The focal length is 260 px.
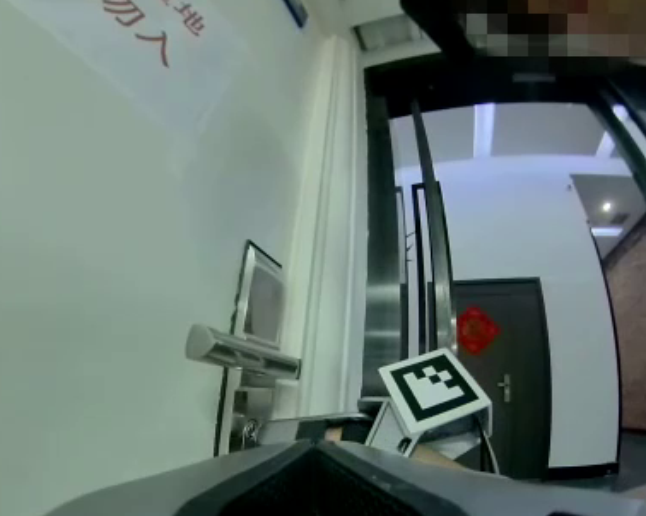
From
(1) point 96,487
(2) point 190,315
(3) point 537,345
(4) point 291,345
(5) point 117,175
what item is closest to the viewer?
(1) point 96,487

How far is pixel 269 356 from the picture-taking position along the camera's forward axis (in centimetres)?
17.7

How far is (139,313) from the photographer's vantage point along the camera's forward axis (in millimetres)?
150

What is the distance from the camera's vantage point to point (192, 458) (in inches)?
6.01

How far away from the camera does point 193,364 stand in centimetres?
18.2

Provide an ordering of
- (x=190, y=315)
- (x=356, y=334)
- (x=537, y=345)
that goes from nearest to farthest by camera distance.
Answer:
(x=190, y=315)
(x=356, y=334)
(x=537, y=345)

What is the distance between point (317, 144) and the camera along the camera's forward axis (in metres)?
0.466

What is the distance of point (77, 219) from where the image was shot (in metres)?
0.121

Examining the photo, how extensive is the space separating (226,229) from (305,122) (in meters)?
0.323

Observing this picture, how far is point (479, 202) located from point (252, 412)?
15.608 ft

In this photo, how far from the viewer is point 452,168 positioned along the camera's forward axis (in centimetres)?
422.2

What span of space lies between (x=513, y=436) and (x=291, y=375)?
5211 millimetres

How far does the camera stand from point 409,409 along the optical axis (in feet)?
0.485

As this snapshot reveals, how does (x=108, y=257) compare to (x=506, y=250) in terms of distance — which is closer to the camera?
(x=108, y=257)

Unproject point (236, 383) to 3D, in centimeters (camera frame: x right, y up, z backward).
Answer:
(-8.1, -11.6, -21.3)

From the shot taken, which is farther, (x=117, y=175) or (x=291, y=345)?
(x=291, y=345)

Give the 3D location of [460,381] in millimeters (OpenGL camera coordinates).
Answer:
(102, -85, -160)

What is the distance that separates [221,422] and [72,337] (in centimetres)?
14.6

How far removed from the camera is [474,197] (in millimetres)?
4049

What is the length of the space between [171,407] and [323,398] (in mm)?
206

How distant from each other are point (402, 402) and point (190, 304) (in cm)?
18.0

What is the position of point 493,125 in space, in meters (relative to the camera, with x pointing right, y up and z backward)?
(2.941, 2.444, -4.082)

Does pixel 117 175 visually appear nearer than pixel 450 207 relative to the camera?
Yes
